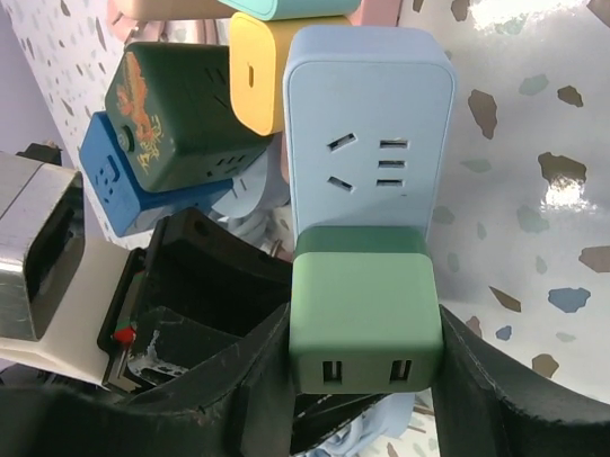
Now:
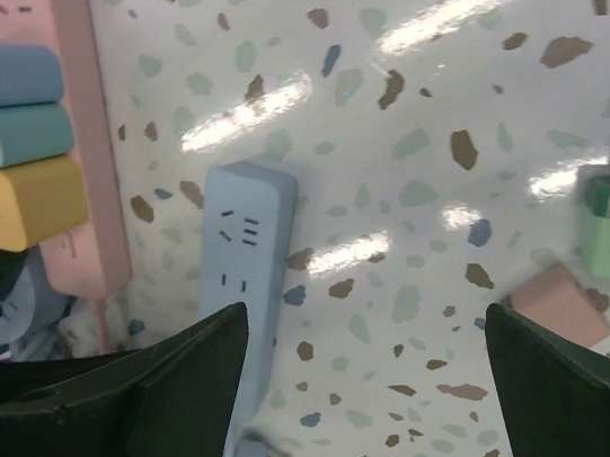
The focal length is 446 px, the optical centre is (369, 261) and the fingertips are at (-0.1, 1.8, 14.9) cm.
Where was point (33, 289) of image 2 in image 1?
[266, 175]
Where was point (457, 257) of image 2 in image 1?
out of view
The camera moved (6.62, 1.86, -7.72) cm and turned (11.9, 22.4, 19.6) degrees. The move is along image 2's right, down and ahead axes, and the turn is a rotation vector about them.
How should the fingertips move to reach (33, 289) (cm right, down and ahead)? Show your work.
Same point in image 1: (266, 175)
Lens distortion: small
With the camera's turn undone = (266, 175) rotated by (-11.9, -22.4, -19.6) degrees = (45, 341)
Disparity in y = 341 - 289 = 52 px
Pixels from centre = 341 - 261 = 80 px
Depth = (focal length * move down - pixels from centre * move ahead) / disparity = (446 * 1.86 - 80 * (-7.72)) / 52 = (829.56 - (-617.6)) / 52 = 1447.16 / 52 = 27.8 cm
Right of the camera: about -21.3 cm
Down from the camera: about 1.8 cm
Offset = (right, down, depth) - fingertips = (-21.3, 1.8, 27.8) - (-0.1, 1.8, 14.9) = (-21.2, 0.0, 12.9) cm
Is that point where the fingertips would close? no
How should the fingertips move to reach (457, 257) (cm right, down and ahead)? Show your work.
Same point in image 1: out of view, so can't triangulate
Depth by eye: about 24.9 cm
Right of the camera = (x - centre x) * depth / focal length = (457 - 369) * 24.9 / 446 = 4.9 cm
Down from the camera = (y - centre y) * depth / focal length = (257 - 261) * 24.9 / 446 = -0.2 cm
Offset = (right, down, depth) - fingertips = (4.9, -0.2, 24.9) - (-0.1, 1.8, 14.9) = (5.0, -2.0, 10.0) cm
Is that point where the fingertips would close? no
